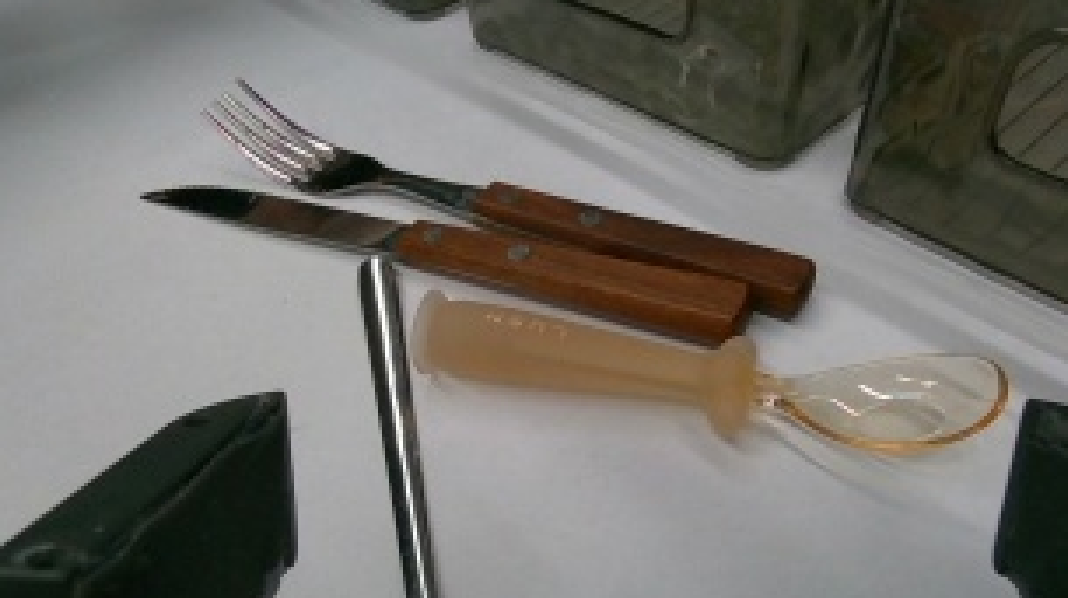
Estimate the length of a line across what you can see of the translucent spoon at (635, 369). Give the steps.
Real size ~ 13.1 cm
Opposite edges: (415, 343), (996, 414)
Apparent size = sqrt((996 - 415)**2 + (414 - 343)**2) = 585 px
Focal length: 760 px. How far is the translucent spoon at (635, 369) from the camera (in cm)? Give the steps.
Depth = focal length * real size / apparent size = 760 * 13.1 / 585 = 17.0 cm
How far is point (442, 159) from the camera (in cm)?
25.1
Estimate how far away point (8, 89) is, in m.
0.316
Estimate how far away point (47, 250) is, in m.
0.238
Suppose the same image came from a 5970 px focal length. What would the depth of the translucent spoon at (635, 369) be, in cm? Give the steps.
Depth = focal length * real size / apparent size = 5970 * 13.1 / 585 = 133.7 cm
